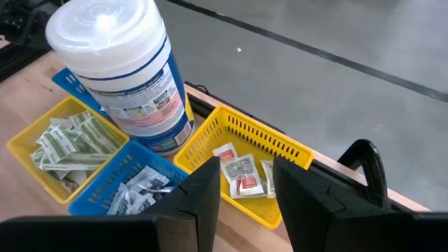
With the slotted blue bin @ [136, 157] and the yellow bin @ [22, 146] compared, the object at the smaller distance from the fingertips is the slotted blue bin.
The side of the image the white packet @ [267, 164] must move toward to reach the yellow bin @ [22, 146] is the left.
